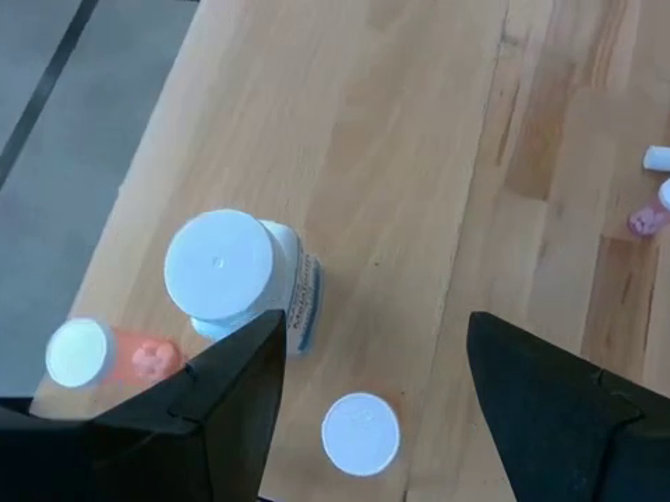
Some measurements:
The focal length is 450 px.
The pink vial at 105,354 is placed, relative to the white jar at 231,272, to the left in this shot.
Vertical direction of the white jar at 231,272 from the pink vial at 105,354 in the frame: up
